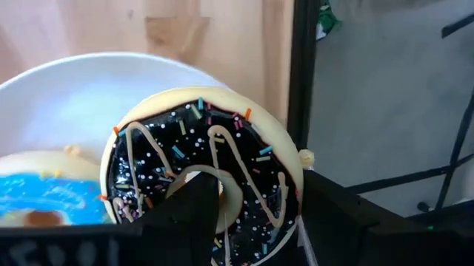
offset from gripper axis to the chocolate donut at (196, 139) = 2.4 cm to the left / 2.7 cm up
sensor-to-chocolate donut at (196, 139) distance = 8.1 cm
